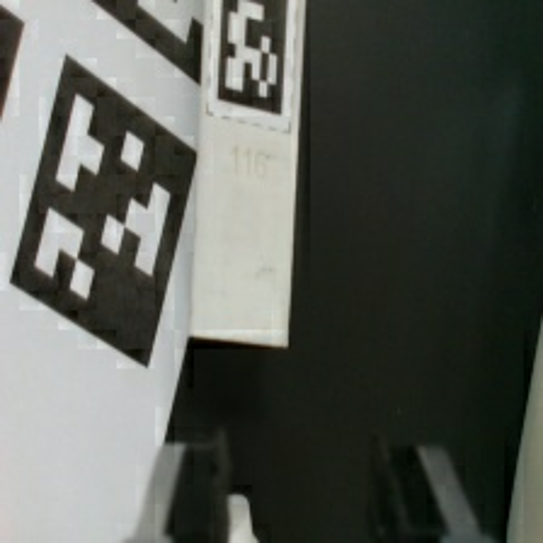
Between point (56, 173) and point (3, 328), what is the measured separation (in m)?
0.04

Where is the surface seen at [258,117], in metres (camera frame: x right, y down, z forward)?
(-0.005, -0.026, 0.117)

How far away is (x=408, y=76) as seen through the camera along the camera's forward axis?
0.521ft

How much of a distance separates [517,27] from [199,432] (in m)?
0.17

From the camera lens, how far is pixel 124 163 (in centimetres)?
13.8

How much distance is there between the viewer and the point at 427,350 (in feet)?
0.53

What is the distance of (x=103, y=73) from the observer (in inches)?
5.37

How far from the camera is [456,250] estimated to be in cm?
16.4

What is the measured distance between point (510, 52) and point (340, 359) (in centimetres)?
10.7

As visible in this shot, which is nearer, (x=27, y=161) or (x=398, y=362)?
(x=27, y=161)

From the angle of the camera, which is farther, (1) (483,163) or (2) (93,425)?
(1) (483,163)

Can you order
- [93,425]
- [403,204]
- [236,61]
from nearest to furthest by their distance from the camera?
[236,61] < [93,425] < [403,204]

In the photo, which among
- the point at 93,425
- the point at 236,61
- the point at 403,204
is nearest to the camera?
the point at 236,61

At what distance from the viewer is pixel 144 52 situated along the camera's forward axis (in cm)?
13.9

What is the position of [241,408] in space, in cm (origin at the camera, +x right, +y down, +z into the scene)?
(-1.3, 3.1, 14.8)

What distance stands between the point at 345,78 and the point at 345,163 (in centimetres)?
1.9

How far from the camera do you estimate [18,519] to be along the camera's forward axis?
5.28 inches

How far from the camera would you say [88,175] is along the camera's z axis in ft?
0.45

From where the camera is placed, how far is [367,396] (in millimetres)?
158

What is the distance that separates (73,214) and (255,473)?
0.281 feet

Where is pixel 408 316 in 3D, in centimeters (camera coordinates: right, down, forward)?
(5.6, 1.2, 16.1)

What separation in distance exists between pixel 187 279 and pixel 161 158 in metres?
0.03

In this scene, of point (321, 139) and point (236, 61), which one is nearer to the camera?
point (236, 61)
